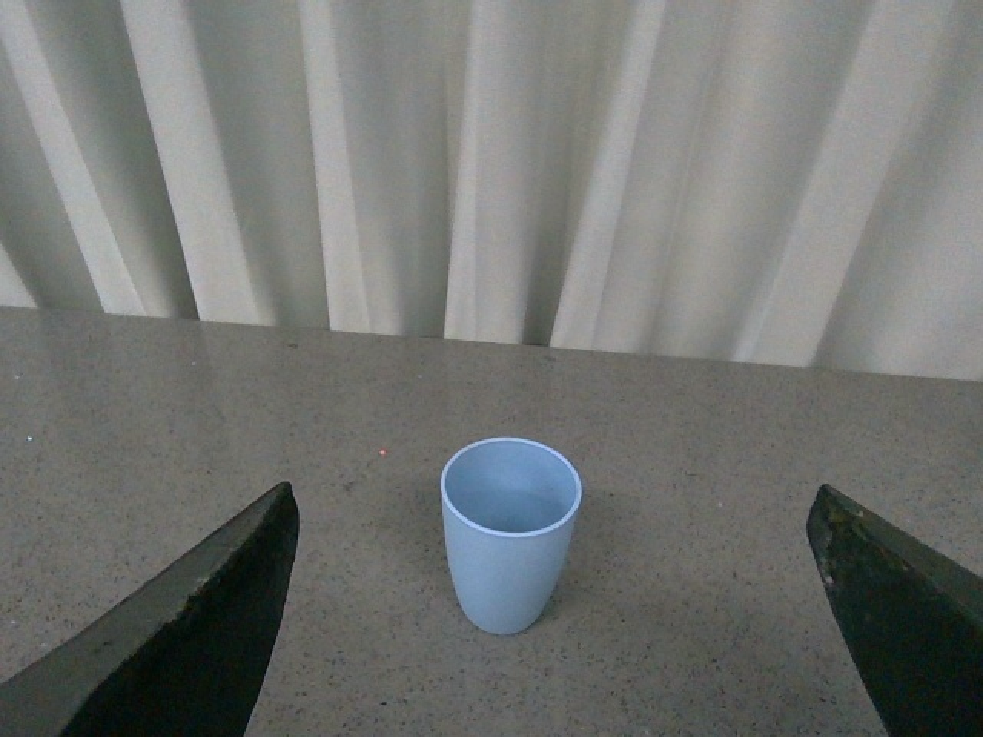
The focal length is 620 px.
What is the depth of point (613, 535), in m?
0.44
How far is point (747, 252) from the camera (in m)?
0.60
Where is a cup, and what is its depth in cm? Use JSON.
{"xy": [510, 490], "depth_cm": 38.5}
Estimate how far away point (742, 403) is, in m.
0.60
